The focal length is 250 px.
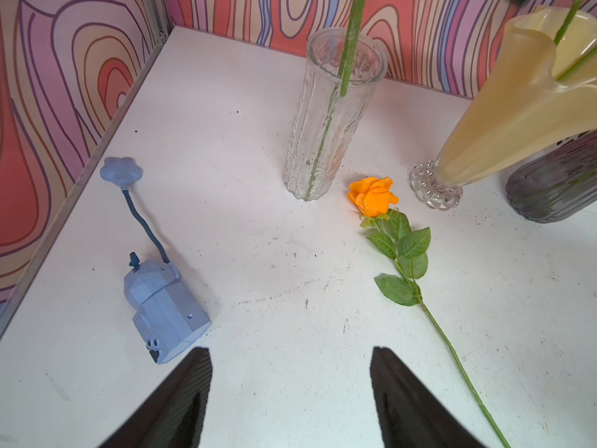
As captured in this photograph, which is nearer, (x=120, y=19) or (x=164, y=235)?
(x=164, y=235)

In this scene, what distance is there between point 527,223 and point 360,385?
39.7 cm

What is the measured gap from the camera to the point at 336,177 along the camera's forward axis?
16.34 inches

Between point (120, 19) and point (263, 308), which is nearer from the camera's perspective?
point (263, 308)

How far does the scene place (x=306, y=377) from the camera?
29.5 centimetres

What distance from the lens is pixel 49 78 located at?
31.2 centimetres

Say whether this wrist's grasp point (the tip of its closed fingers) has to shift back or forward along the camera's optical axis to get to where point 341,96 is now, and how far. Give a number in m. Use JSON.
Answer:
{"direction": "forward", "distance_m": 0.134}

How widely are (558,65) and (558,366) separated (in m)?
0.36

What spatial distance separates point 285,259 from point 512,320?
0.33 meters

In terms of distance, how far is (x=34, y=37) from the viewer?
28.3cm

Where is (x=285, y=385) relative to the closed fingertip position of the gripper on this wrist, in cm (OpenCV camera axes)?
(-1.2, 12.3, 19.2)

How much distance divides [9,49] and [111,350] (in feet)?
1.09

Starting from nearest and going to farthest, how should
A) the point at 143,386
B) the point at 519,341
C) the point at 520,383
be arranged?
1. the point at 143,386
2. the point at 520,383
3. the point at 519,341

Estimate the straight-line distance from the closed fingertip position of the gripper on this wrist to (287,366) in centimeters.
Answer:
22.7

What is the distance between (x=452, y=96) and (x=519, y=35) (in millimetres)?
350

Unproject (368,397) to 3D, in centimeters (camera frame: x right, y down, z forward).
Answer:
(8.1, 18.9, 29.8)

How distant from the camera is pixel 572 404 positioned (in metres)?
0.34

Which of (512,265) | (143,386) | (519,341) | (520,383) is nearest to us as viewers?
(143,386)

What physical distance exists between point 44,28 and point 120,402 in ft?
1.38

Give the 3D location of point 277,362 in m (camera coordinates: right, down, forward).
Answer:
(-0.026, 0.152, 0.296)

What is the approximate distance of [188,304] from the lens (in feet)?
0.85

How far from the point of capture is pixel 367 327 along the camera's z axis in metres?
0.33

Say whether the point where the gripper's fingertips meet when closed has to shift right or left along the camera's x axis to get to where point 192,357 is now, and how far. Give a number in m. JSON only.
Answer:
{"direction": "left", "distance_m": 0.033}

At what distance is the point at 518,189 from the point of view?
0.45m

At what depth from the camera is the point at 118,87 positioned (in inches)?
17.26

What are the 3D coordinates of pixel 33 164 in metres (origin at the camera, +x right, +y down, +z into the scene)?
(-0.347, -0.073, 0.312)
